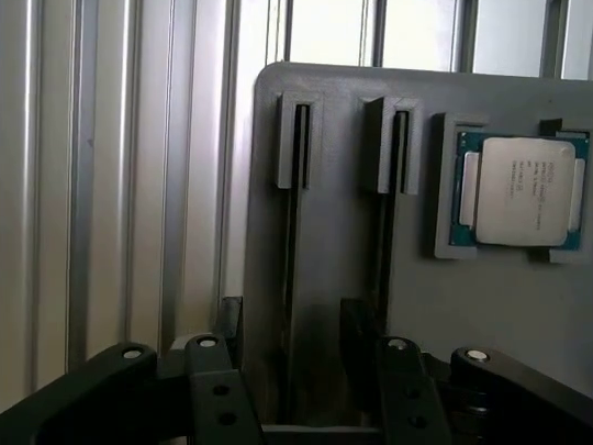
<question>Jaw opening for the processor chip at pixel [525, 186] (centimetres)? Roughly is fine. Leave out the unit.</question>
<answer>4</answer>
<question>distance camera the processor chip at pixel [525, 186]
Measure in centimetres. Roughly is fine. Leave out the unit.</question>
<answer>17</answer>
